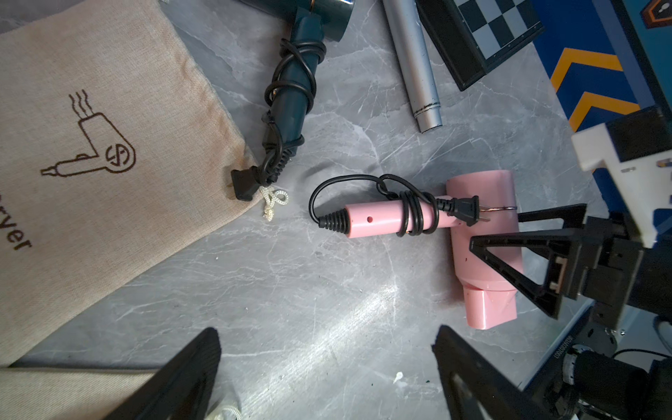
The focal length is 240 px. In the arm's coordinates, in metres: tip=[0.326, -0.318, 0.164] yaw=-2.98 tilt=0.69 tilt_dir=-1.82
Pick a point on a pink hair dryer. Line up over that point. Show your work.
Pink hair dryer: at (367, 219)
Where the gripper would land: (282, 284)
Error right in the picture ≈ 0.076 m
Error up in the picture ≈ 0.058 m
Picture right, in the arm's axes = (cos(yaw), sin(yaw)) = (cos(-2.98), sin(-2.98)) = (-0.987, -0.161)
Picture up, in the arm's axes = (-sin(yaw), cos(yaw)) = (0.161, -0.987)
Move = error right × picture right + error up × picture up = 0.076 × (-0.987, -0.161) + 0.058 × (0.161, -0.987) = (-0.066, -0.069) m
Goal = tip + move = (0.326, -0.318) + (-0.066, -0.069) = (0.260, -0.387) m
Distance to move = √((-0.066)² + (-0.069)²) = 0.095 m
Lined up before the move (within 0.02 m)? 0.095 ≥ 0.02, so no
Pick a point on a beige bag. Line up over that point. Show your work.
Beige bag: at (122, 145)
Where the gripper would land: (282, 284)
Error right in the picture ≈ -0.140 m
Error up in the picture ≈ 0.115 m
Picture right, in the arm's axes = (cos(yaw), sin(yaw)) = (cos(-2.98), sin(-2.98)) = (-0.987, -0.161)
Picture up, in the arm's axes = (-sin(yaw), cos(yaw)) = (0.161, -0.987)
Move = error right × picture right + error up × picture up = -0.140 × (-0.987, -0.161) + 0.115 × (0.161, -0.987) = (0.157, -0.091) m
Goal = tip + move = (0.326, -0.318) + (0.157, -0.091) = (0.483, -0.409) m
Distance to move = √(0.157² + (-0.091)²) = 0.181 m
Lined up before the move (within 0.02 m)? 0.181 ≥ 0.02, so no
